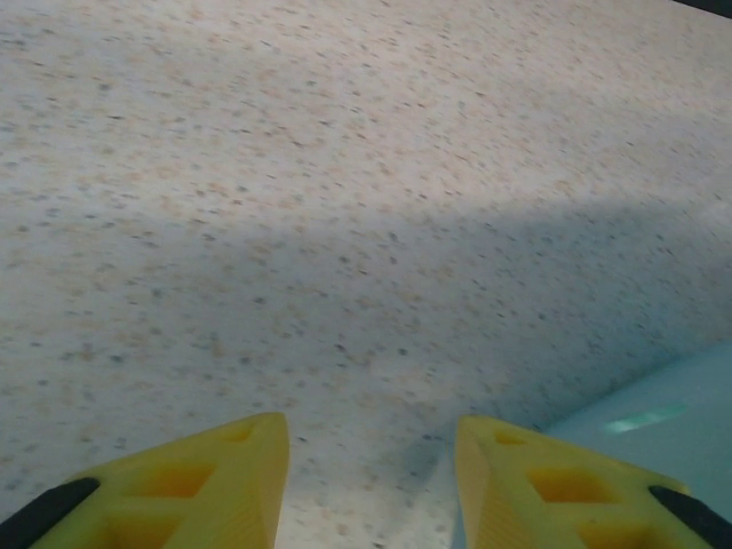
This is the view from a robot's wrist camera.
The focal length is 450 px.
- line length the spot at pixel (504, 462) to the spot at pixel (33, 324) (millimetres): 150
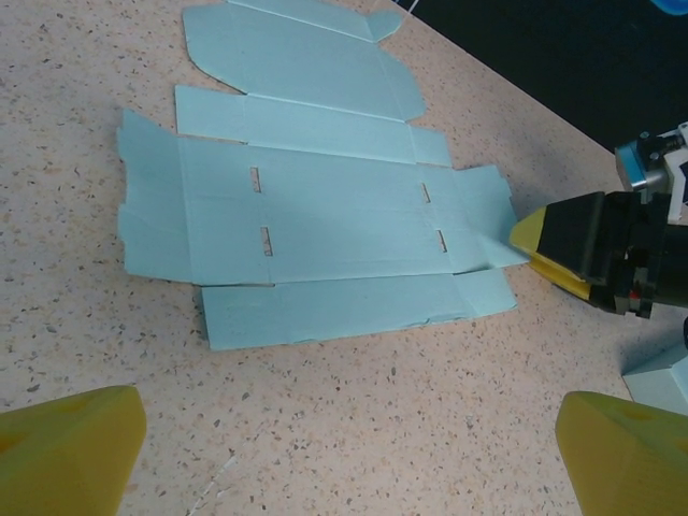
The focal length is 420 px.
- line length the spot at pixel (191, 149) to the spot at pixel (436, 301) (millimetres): 196
